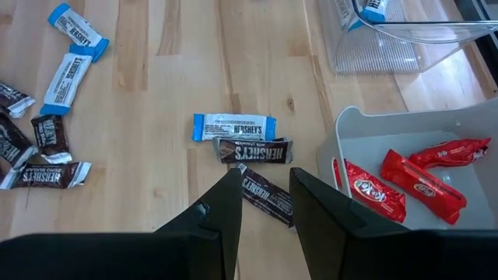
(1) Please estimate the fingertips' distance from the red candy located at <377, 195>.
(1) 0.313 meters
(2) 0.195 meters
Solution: 2
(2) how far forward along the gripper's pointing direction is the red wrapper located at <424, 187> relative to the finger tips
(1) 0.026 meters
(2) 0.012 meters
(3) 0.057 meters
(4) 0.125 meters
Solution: 4
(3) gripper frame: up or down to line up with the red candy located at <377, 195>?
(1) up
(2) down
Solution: 2
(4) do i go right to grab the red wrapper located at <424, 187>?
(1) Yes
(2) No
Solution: 1
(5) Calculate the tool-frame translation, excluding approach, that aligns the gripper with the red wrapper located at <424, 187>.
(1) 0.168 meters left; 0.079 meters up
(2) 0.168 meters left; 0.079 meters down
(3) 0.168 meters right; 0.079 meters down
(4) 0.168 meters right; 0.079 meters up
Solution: 3
